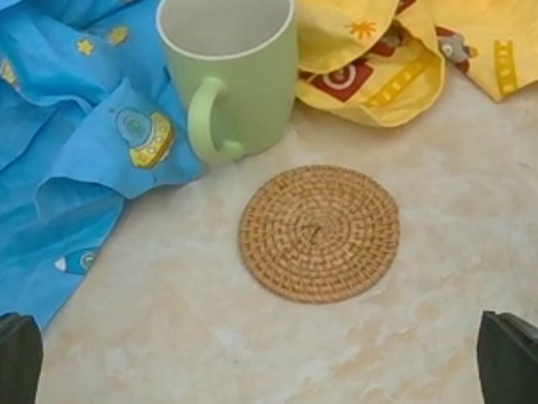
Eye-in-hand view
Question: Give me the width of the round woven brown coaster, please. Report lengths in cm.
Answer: 9.6

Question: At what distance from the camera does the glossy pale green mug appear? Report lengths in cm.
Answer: 48.0

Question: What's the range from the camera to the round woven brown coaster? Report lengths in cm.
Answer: 47.4

